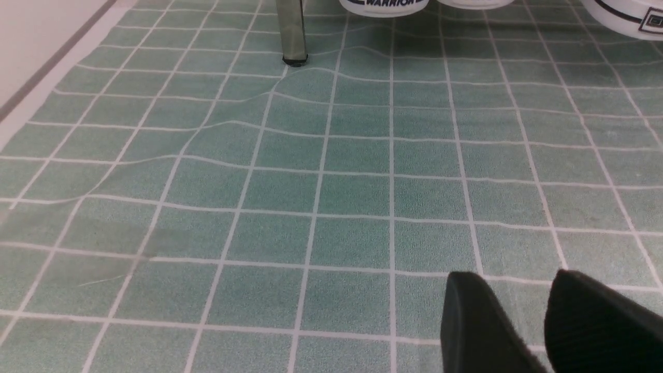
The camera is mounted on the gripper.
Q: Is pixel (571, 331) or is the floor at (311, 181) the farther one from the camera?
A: the floor at (311, 181)
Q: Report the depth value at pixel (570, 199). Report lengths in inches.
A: 11.4 inches
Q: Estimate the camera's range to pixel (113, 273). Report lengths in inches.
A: 9.7 inches
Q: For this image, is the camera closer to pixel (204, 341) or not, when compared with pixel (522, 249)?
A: yes
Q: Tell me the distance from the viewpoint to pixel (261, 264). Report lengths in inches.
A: 9.9 inches
